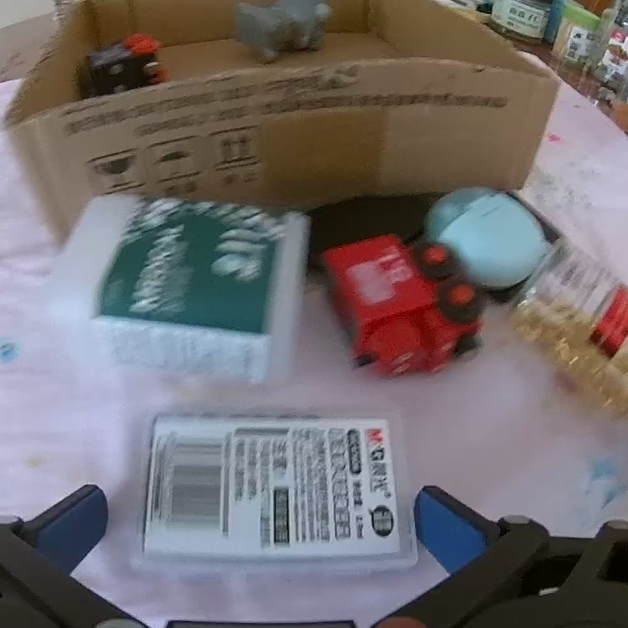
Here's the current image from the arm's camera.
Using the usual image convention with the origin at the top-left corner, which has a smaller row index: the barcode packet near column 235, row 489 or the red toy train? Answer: The red toy train
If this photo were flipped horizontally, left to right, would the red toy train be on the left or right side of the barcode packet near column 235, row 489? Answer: Left
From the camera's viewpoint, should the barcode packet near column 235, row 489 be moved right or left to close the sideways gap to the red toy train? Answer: Right
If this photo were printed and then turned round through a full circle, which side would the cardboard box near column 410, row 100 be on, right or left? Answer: Right
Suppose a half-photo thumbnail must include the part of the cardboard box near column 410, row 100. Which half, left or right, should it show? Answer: Right
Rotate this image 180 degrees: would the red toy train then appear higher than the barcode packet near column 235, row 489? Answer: No
